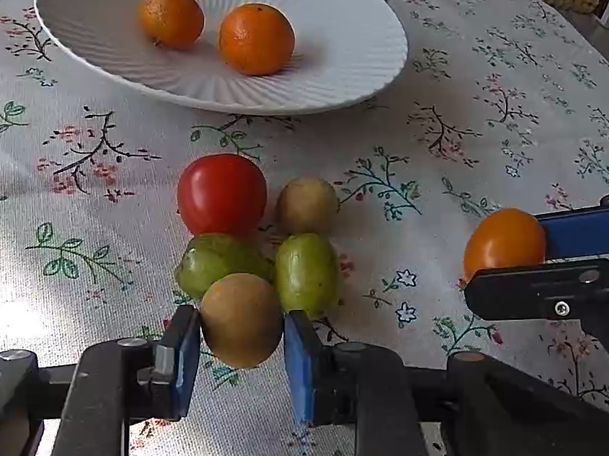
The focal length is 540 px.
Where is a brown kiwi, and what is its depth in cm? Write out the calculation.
Position in the image: (241, 319)
Edge pixels: (232, 274), (252, 367)
Apparent size = √((252 − 232)² + (367 − 274)²) = 95 px
Actual size ≈ 2.8 cm
Depth = focal length × actual size ÷ apparent size = 540 × 2.8 ÷ 95 = 15.9 cm
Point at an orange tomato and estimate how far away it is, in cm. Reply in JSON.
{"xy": [504, 241], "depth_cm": 17.2}
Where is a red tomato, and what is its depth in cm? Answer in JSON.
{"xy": [221, 194], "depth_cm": 20.9}
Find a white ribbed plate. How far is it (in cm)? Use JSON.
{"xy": [329, 63], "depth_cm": 29.2}
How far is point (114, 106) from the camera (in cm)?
26.2
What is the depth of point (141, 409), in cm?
10.3
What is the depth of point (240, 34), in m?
0.278
